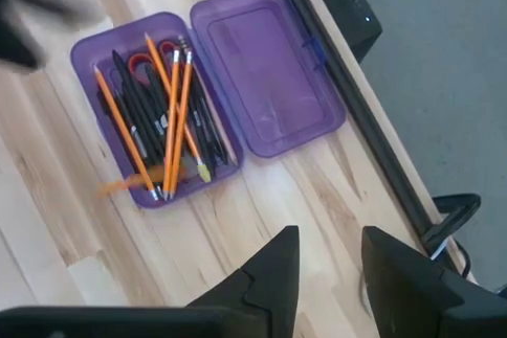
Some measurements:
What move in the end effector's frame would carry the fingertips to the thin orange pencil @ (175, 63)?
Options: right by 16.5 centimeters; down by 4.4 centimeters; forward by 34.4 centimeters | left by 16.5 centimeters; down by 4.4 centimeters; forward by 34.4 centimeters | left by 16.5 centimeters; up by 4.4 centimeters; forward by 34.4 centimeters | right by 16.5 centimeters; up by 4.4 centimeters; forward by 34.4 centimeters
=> left by 16.5 centimeters; up by 4.4 centimeters; forward by 34.4 centimeters
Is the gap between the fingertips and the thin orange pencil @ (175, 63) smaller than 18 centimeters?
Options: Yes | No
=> No
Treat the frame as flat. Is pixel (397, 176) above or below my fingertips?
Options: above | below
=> above
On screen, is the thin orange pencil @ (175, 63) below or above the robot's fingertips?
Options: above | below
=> above
